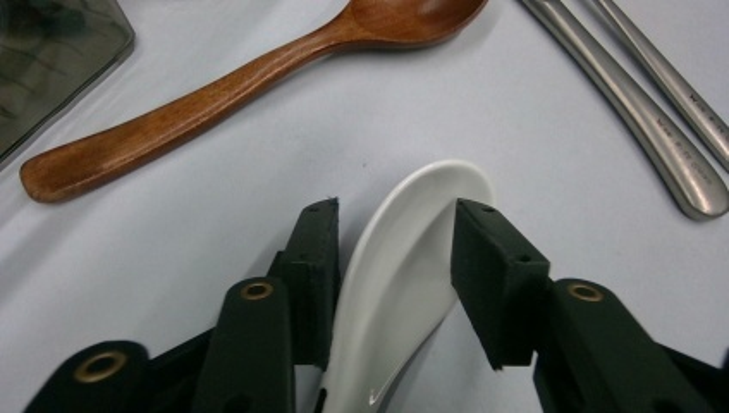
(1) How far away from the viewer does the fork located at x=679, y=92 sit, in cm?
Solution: around 15.0 cm
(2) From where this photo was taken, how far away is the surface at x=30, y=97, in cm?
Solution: around 11.3 cm
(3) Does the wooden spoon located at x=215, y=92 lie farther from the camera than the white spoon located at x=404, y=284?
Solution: yes
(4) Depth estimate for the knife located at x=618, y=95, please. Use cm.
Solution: around 14.6 cm
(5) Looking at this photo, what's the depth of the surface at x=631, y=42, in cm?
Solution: around 15.9 cm
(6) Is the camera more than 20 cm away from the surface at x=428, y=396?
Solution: no
